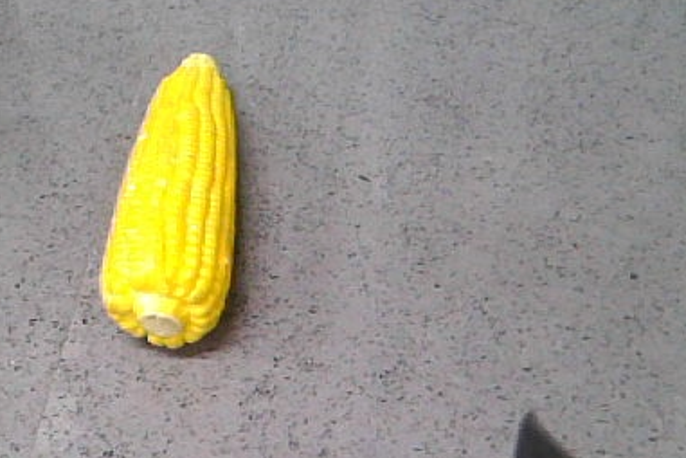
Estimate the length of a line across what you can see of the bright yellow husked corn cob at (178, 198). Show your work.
Actual size ≈ 4.8 cm
Edges: (121, 186), (232, 211)
Apparent size = √((232 − 121)² + (211 − 186)²) = 114 px
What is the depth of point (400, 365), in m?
0.357
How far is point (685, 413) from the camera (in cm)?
33.7
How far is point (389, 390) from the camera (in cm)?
34.9
